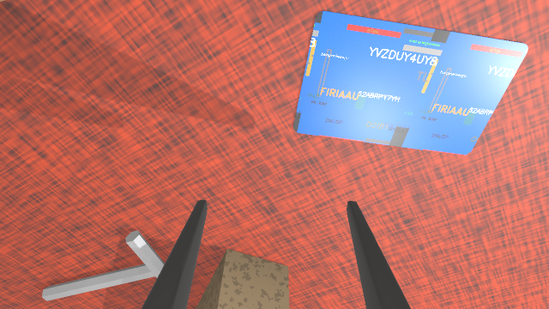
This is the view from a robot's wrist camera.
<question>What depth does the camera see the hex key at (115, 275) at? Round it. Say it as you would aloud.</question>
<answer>twenty-two centimetres</answer>
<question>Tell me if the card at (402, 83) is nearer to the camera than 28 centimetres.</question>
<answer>yes</answer>
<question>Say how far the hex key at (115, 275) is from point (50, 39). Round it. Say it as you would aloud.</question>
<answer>fourteen centimetres</answer>
